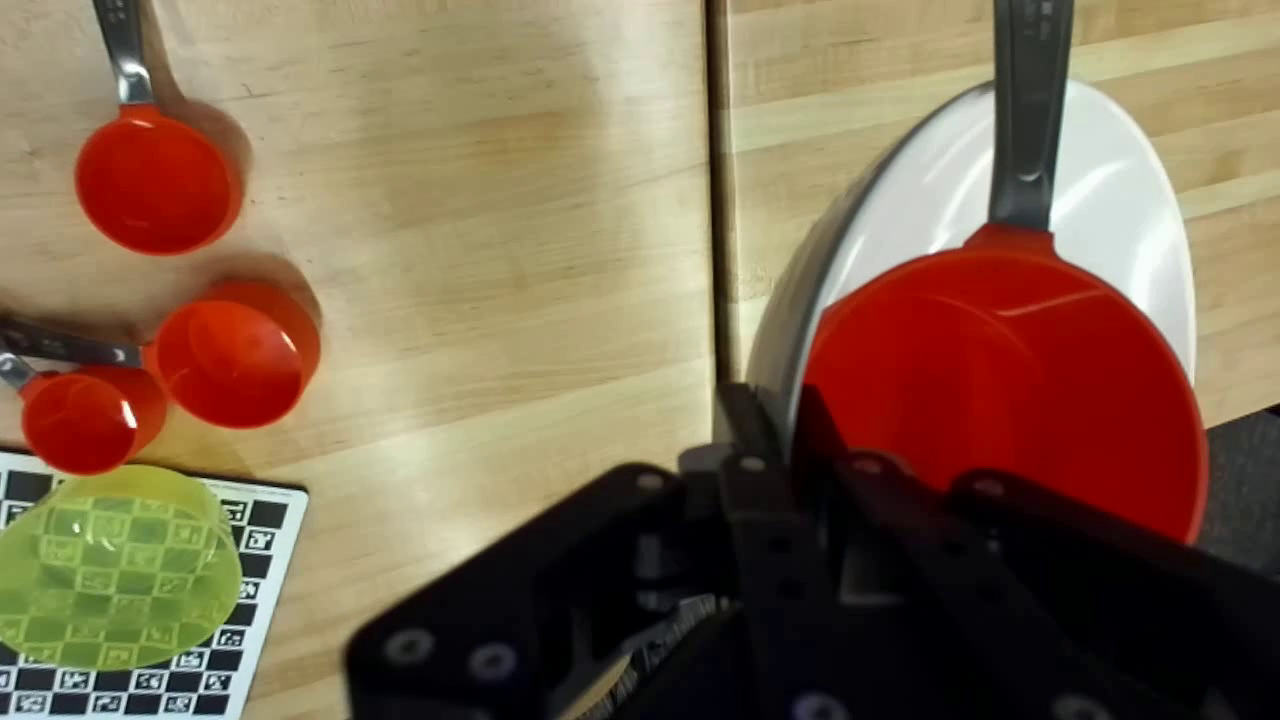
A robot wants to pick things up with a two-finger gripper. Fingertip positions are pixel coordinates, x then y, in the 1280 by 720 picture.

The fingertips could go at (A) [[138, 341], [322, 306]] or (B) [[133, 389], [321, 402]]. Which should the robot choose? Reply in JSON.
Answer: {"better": "A", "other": "blocked"}

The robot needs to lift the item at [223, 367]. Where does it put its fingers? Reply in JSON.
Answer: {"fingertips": [[146, 311], [328, 356]]}

